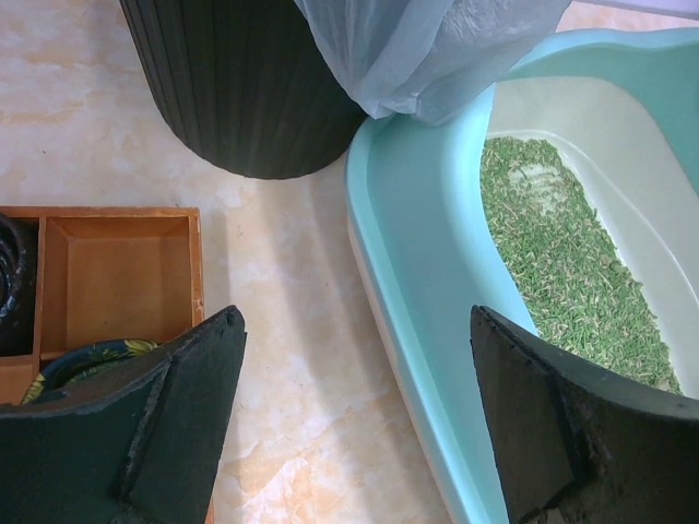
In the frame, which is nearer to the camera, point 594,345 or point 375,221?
point 375,221

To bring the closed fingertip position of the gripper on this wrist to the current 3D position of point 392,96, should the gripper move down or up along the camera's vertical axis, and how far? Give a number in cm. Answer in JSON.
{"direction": "up", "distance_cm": 9.2}

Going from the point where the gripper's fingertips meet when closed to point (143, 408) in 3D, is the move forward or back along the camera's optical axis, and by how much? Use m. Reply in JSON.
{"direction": "back", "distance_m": 0.070}

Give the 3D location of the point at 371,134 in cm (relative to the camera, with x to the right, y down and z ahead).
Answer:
(1.1, -8.4, 28.1)

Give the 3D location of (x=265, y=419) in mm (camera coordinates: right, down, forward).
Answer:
(-65, 114, 308)

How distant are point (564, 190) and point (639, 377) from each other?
0.656 ft

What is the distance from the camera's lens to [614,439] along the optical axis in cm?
6.5

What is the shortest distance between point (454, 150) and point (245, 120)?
0.132 meters

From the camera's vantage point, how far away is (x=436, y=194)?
22.0 cm

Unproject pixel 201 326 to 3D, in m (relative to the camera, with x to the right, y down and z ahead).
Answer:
(-0.044, 0.018, 0.121)

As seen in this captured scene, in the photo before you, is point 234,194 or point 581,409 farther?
point 234,194

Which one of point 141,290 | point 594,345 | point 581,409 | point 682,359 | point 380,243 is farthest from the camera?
point 682,359

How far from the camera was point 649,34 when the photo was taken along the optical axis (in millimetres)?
301

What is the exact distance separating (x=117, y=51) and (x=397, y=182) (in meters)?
0.269

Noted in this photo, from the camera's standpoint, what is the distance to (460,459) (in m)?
0.245

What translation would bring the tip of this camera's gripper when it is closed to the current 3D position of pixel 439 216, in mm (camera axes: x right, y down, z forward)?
(43, -43, 72)

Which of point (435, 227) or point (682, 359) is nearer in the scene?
point (435, 227)

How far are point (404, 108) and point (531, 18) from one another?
63 millimetres

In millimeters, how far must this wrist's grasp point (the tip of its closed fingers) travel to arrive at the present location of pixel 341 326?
196

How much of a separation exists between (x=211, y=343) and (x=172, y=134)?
278 millimetres

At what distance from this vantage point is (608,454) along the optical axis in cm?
6.6

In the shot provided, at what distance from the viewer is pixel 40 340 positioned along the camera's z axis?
0.237m

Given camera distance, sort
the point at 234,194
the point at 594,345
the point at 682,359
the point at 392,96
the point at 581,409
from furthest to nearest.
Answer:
the point at 682,359 → the point at 594,345 → the point at 234,194 → the point at 392,96 → the point at 581,409

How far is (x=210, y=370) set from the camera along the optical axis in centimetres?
11.4

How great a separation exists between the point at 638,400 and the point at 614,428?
10 mm

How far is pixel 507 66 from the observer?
167 millimetres

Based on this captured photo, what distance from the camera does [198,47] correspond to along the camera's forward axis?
216mm
